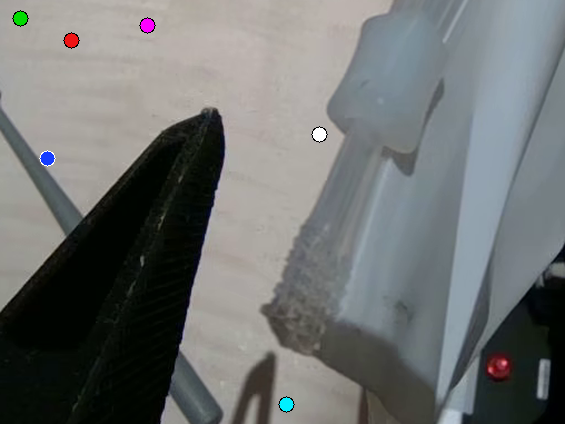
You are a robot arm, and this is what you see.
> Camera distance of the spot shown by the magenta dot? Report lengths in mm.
Its depth is about 316 mm.
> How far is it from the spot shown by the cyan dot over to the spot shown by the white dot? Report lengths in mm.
The distance is about 105 mm.
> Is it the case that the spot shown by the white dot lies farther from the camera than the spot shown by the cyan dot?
yep
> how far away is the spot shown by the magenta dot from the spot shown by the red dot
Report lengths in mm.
31 mm or so.
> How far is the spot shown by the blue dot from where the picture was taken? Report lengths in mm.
Roughly 294 mm from the viewpoint.
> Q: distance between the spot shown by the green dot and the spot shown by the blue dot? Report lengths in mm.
Around 69 mm.
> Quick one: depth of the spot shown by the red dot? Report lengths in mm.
Maybe 314 mm.
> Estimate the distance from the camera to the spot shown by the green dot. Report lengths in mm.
The camera is 320 mm from the spot shown by the green dot.
